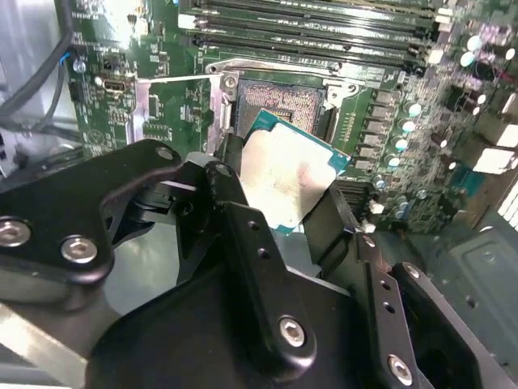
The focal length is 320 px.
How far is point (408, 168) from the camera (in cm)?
25.4
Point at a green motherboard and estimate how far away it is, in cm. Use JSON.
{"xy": [394, 81], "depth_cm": 21.7}
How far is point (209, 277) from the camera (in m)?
0.074
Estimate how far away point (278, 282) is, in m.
0.071
